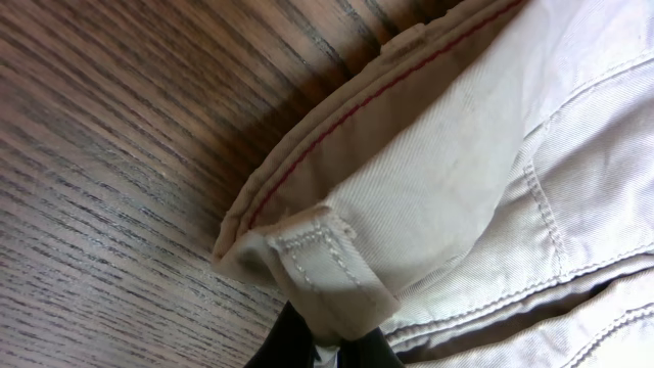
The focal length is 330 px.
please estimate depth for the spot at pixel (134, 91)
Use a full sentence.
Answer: From the lens, the spot at pixel (134, 91) is about 0.08 meters away.
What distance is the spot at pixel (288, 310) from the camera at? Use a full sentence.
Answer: The z-distance from the camera to the spot at pixel (288, 310) is 0.08 meters.
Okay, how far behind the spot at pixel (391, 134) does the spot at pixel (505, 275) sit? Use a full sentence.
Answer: Relative to the camera, the spot at pixel (505, 275) is deeper than the spot at pixel (391, 134) by 0.03 meters.
